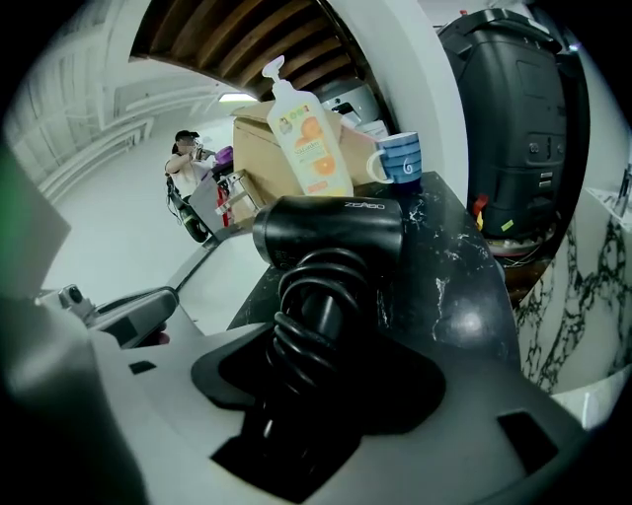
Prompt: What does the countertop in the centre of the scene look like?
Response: It is a dark, glossy surface with pale, marble-like veining.

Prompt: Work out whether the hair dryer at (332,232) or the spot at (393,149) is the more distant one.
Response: The spot at (393,149).

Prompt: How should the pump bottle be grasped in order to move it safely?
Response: By its body, avoiding the pump.

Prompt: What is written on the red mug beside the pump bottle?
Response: The mug is blue, not red.

